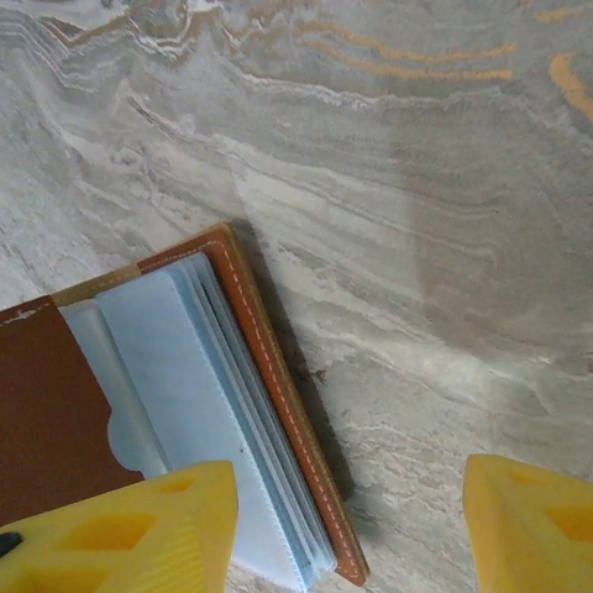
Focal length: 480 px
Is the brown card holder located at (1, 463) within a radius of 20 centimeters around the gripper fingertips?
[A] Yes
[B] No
[A]
